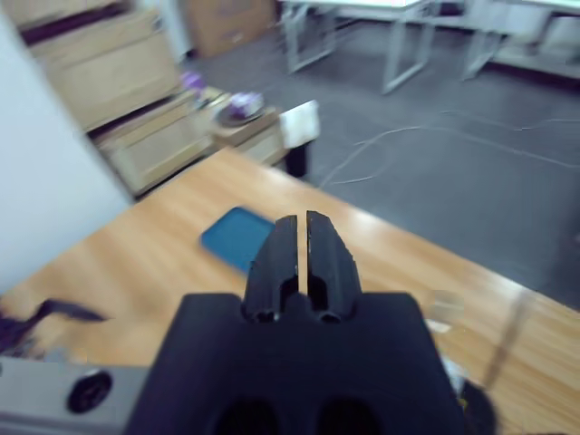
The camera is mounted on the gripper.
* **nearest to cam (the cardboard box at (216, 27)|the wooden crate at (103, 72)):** the wooden crate
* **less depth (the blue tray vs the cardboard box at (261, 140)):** the blue tray
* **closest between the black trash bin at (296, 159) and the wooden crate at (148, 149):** the wooden crate
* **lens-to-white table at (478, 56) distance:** 2.744 m
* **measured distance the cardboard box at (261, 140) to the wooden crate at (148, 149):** 0.569 m
